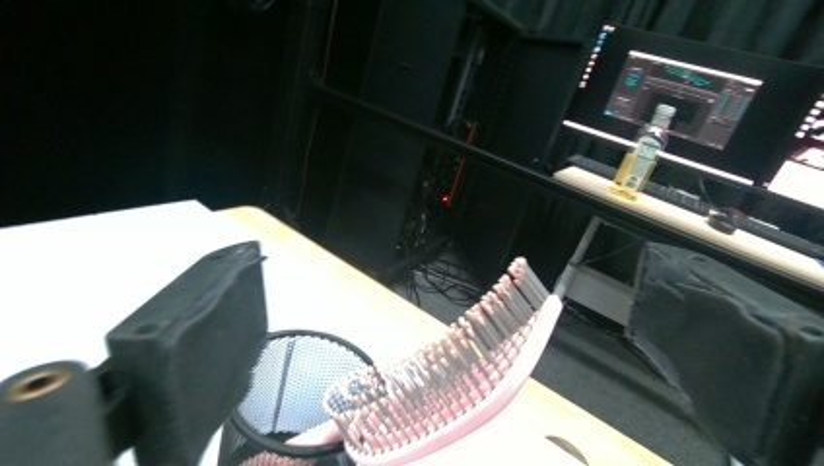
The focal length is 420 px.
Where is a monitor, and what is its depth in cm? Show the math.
Position in the image: (731, 88)
Endpoints: (680, 165), (708, 46)
Size in pixels = sqrt((708 - 680)^2 + (165 - 46)^2) = 122 px
Actual size ≈ 35.2 cm
Depth = focal length * actual size / size in pixels = 420 * 35.2 / 122 = 121.2 cm
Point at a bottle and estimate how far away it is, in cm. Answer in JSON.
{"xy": [636, 167], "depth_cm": 108.3}
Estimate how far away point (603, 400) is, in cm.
152.4
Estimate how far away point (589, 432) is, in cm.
42.7
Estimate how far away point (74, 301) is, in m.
0.366
